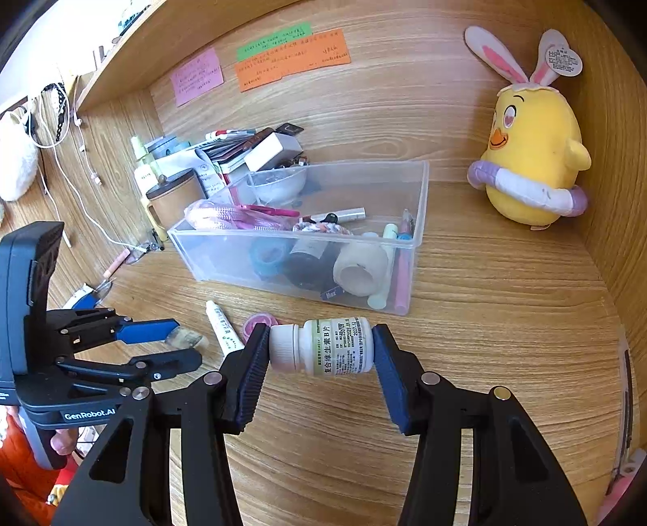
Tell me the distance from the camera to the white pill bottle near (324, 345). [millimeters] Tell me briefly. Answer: I'd estimate 109 millimetres.
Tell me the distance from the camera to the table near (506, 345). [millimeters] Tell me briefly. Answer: I'd estimate 141 millimetres.
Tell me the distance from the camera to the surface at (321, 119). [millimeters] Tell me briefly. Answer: I'd estimate 368 millimetres.
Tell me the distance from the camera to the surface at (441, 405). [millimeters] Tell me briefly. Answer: I'd estimate 61 millimetres.
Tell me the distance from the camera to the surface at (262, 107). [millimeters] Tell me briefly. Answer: I'd estimate 382 millimetres.
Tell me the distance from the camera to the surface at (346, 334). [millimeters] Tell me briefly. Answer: I'd estimate 112 millimetres.
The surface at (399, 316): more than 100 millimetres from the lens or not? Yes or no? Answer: Yes
